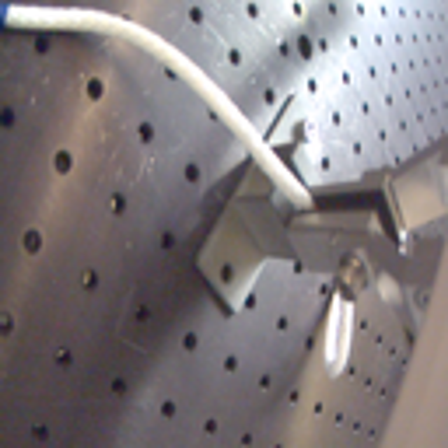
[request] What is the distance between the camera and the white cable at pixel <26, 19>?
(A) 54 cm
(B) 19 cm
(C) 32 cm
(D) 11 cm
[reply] D
